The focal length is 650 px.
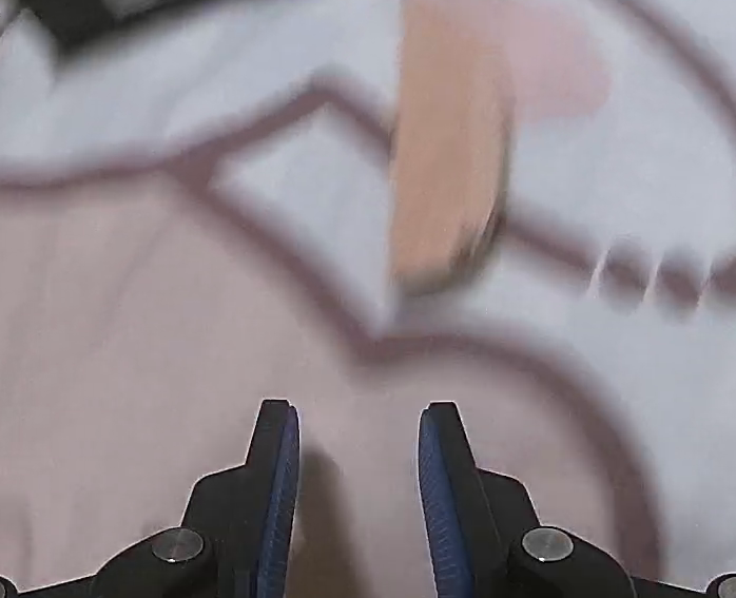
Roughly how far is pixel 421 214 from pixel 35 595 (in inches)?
4.51

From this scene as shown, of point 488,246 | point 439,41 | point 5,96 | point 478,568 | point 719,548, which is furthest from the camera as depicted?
point 5,96

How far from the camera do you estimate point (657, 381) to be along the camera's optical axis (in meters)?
0.131

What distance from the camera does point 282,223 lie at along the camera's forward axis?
15.8 centimetres

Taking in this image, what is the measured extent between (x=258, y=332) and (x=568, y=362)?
2.77 inches

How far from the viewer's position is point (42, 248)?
0.549 feet

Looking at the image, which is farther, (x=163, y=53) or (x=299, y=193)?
(x=163, y=53)

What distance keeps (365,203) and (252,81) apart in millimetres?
52

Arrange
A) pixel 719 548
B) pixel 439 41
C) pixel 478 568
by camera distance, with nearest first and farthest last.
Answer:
pixel 478 568
pixel 719 548
pixel 439 41

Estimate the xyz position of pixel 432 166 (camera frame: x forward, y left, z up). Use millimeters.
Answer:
(156, -16, 32)

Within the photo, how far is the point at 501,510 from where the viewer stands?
91mm

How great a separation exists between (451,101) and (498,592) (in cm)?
12.3

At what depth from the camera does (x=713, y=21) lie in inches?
6.13

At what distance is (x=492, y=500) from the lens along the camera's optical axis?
0.092 meters

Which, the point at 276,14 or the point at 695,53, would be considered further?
the point at 276,14

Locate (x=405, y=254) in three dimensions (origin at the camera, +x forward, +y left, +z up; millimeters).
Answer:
(150, -9, 10)

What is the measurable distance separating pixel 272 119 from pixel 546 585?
13.5 cm

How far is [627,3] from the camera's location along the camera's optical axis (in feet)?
0.532

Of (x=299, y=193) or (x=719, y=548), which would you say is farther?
(x=299, y=193)

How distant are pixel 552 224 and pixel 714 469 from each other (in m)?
0.068

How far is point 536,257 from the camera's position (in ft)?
0.476

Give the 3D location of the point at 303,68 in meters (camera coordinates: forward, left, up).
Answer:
(0.172, 0.018, 0.064)

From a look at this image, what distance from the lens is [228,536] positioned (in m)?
0.084
